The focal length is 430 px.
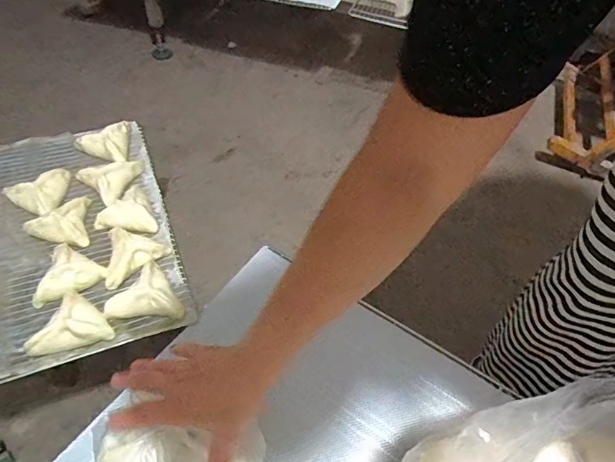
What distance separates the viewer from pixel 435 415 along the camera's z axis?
552mm

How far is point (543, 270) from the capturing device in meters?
0.61

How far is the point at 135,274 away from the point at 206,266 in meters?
0.40

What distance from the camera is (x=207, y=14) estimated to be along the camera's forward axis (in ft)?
6.15

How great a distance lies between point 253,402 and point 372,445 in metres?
0.23

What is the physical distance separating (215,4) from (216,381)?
191.5 centimetres

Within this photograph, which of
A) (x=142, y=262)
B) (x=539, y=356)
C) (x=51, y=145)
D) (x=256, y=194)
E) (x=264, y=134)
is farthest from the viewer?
(x=264, y=134)

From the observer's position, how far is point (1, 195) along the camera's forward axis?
0.80 meters

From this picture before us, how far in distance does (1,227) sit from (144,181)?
24.6 centimetres

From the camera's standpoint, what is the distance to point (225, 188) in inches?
50.11

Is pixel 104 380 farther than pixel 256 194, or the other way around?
pixel 256 194

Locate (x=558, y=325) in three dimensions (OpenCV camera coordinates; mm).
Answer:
(320, 120, 552)

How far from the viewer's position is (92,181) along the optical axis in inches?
31.42

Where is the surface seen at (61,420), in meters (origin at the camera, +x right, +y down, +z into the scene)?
(-0.484, 0.371, 0.853)

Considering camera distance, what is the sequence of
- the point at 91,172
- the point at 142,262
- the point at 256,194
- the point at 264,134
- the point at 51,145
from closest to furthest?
the point at 142,262 < the point at 91,172 < the point at 51,145 < the point at 256,194 < the point at 264,134

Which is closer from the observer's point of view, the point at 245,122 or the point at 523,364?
the point at 523,364

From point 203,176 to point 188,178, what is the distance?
0.05 meters

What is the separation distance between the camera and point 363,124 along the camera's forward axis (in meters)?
1.48

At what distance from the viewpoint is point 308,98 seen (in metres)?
1.57

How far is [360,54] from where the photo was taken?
5.848 feet

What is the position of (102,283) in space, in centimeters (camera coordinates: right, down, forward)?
(-31.7, 8.0, 66.9)

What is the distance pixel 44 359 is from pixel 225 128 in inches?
38.89

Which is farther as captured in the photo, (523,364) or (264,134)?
(264,134)
